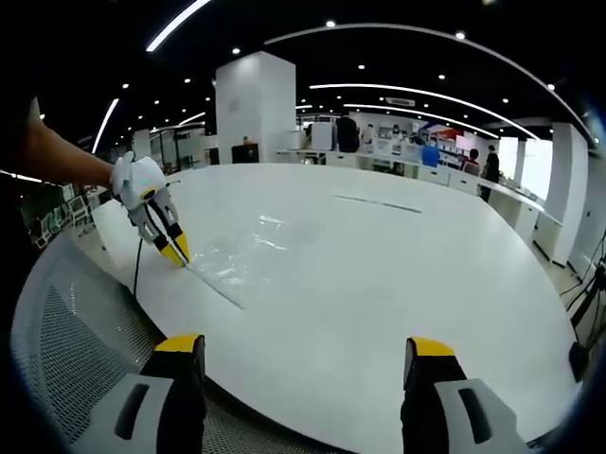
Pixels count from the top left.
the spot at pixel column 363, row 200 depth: 0.61 m.
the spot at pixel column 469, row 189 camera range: 1.65 m.
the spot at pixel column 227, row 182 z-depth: 0.91 m.
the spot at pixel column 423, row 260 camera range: 0.31 m.
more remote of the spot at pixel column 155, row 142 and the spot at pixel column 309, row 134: The spot at pixel column 155, row 142.
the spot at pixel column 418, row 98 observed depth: 3.65 m.
